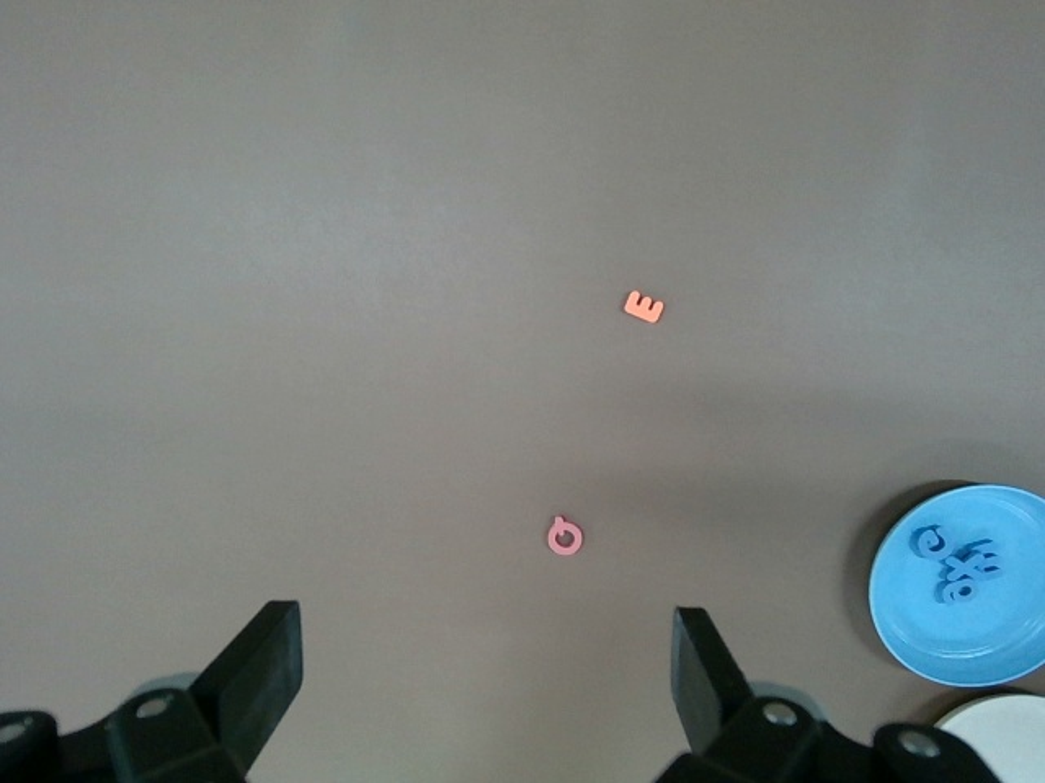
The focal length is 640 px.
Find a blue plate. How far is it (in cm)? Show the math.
Location: (959, 566)
Edges: (956, 490), (956, 685)
Apparent size = 685 - 490 = 195 px
Actual size ≈ 19.2 cm
Depth = focal length · actual size / apparent size = 640 · 19.2 / 195 = 63.0 cm
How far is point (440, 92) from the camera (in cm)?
56.2
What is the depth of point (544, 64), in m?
0.56
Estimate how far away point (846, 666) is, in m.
0.62
